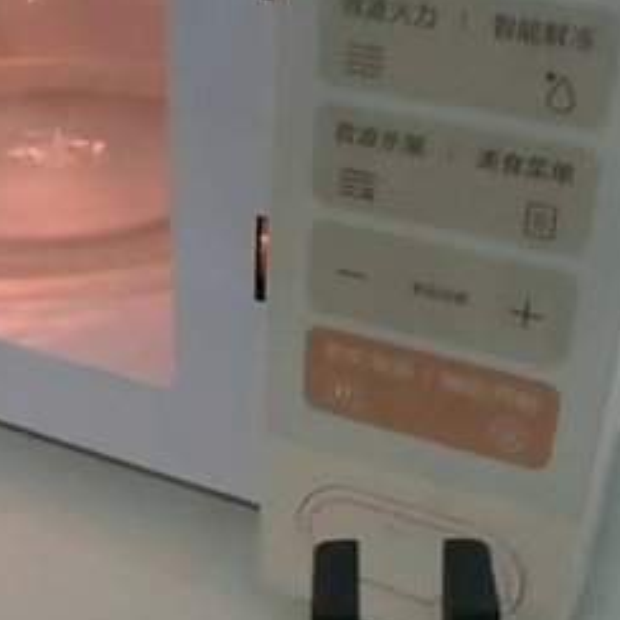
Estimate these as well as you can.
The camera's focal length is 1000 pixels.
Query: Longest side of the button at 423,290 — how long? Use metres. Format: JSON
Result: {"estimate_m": 0.058}
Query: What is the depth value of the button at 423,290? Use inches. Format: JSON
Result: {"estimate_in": 8.4}
